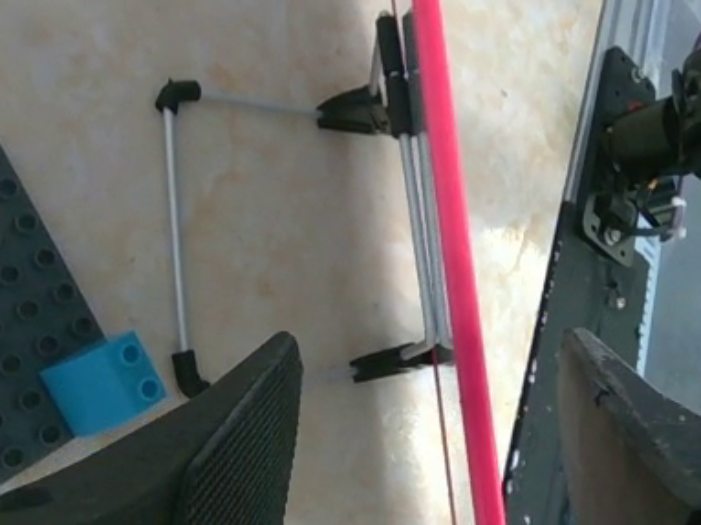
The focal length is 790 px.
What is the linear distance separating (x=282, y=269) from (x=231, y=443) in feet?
1.09

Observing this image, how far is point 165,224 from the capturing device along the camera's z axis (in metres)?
0.39

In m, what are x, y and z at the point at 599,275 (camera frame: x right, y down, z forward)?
(0.198, 0.010, 0.611)

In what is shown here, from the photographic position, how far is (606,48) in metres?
0.68

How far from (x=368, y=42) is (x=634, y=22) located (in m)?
0.35

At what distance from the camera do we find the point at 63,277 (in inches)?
13.67

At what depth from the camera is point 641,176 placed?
0.63 m

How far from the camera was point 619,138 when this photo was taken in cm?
62.4

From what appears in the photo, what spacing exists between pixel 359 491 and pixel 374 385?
5.9 centimetres

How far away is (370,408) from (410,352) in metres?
0.04

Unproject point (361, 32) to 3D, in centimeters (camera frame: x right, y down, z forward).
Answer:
(0.8, -14.5, 49.8)

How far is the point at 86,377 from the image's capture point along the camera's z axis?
326 mm

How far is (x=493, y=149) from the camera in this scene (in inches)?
22.16

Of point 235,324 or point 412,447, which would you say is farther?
point 412,447

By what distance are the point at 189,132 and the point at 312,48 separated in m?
0.10

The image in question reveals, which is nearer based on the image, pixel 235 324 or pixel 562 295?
pixel 235 324

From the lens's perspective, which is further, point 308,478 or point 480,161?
point 480,161

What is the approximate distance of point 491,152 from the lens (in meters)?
0.56

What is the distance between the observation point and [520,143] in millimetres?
583

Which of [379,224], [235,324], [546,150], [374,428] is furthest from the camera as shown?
[546,150]

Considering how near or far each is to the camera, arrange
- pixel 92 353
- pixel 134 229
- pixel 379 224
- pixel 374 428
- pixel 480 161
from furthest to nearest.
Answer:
pixel 480 161 > pixel 379 224 > pixel 374 428 > pixel 134 229 > pixel 92 353

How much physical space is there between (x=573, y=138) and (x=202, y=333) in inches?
14.66

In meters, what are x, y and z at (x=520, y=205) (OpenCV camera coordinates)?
(0.125, -0.042, 0.570)
